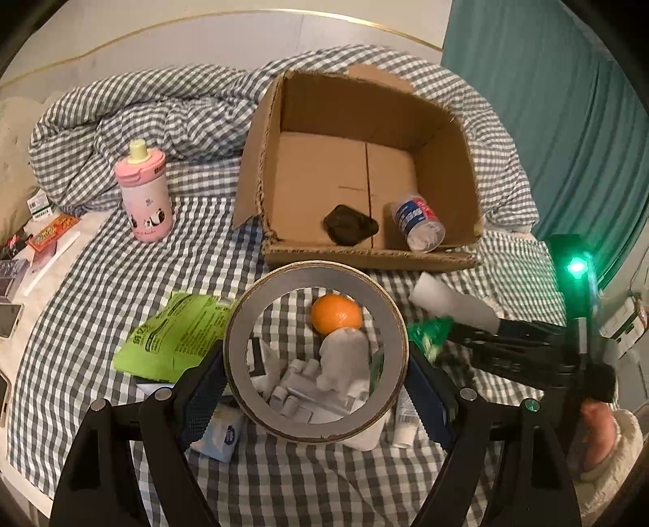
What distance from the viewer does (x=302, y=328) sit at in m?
0.272

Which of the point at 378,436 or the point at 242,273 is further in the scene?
the point at 242,273

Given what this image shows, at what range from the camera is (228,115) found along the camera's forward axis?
1.070ft

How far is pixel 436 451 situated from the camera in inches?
7.46

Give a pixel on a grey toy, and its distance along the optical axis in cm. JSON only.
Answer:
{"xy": [344, 356], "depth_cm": 21.7}

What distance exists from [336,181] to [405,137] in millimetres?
160

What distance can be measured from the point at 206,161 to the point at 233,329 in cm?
41.2

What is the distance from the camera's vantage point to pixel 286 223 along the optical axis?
0.381 metres

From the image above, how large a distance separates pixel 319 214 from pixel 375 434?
32.0 centimetres

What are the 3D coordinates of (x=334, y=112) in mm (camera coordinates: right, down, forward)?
(28, -262, 338)

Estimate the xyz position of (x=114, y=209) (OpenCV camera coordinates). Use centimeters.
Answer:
(-39.9, -13.2, 36.1)

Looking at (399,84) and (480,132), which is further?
(480,132)

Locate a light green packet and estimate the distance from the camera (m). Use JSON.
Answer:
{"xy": [179, 336], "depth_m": 0.174}

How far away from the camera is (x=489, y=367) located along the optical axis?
183mm

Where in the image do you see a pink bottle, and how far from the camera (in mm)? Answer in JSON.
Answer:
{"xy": [146, 194], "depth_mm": 288}

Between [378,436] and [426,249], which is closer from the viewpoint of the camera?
[378,436]

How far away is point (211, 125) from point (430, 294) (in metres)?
0.402

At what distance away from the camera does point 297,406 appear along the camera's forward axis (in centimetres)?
20.1

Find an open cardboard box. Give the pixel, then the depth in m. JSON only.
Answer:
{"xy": [445, 133], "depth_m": 0.329}

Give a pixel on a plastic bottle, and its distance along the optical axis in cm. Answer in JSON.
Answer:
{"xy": [417, 221], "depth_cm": 32.8}

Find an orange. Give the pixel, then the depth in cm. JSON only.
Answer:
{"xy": [335, 313], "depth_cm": 24.8}

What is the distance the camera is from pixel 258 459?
0.165 meters

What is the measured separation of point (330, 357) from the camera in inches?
8.56
